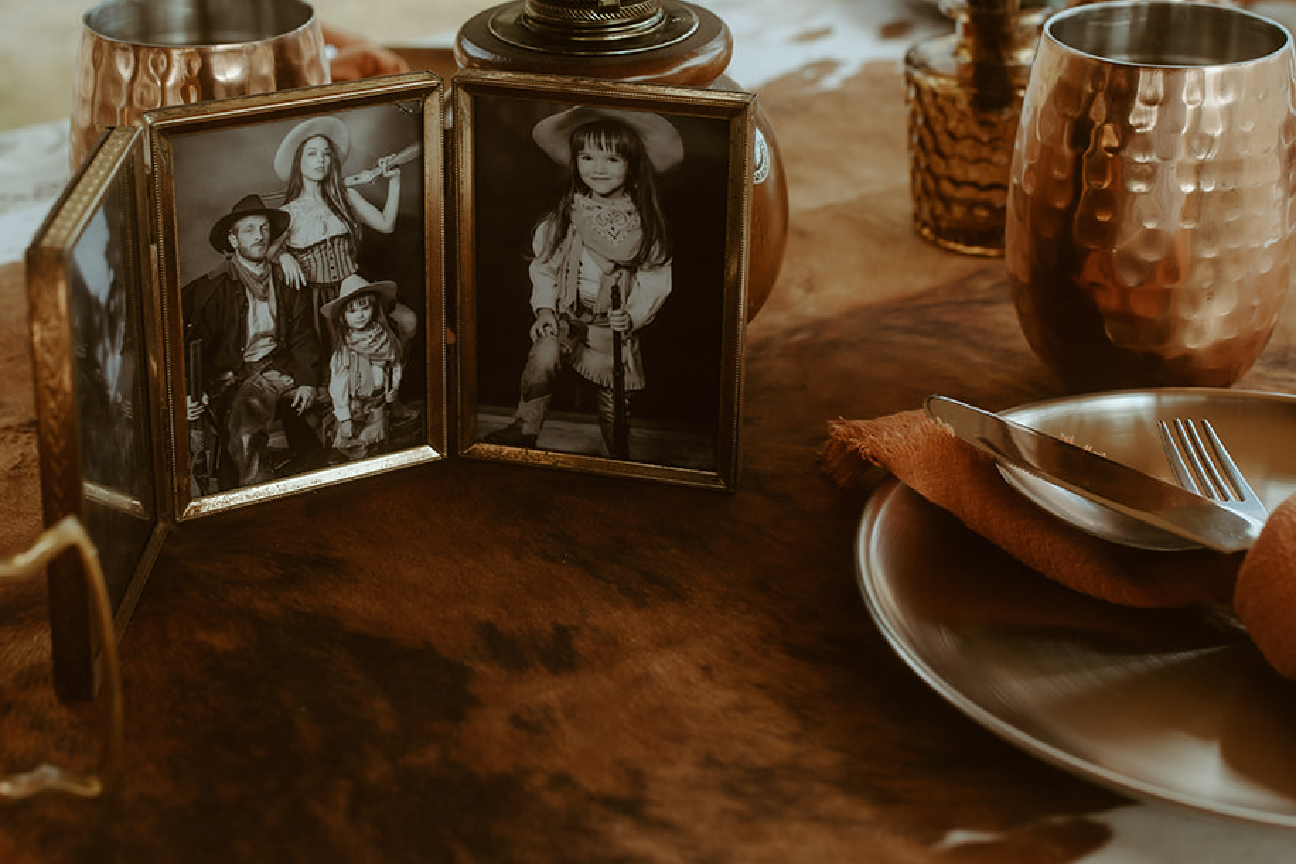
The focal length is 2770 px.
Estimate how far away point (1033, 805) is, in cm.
65.3
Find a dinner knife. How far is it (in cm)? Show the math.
Position in the image: (1098, 478)
Edge pixels: (927, 405), (1251, 540)
Size in the image = sqrt((1251 - 927)**2 + (540 - 405)**2) = 351 px
True size ~ 9.3 cm
Depth = focal length * true size / size in the image = 2770 * 9.3 / 351 = 73.4 cm
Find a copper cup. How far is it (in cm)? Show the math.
Position in the image: (1155, 193)
Edge pixels: (1132, 382), (1173, 3)
Size in the image = sqrt((1173 - 1132)**2 + (382 - 3)**2) = 381 px
True size ~ 11.0 cm
Depth = focal length * true size / size in the image = 2770 * 11.0 / 381 = 80.0 cm
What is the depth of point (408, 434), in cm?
78.5
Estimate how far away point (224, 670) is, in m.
0.701
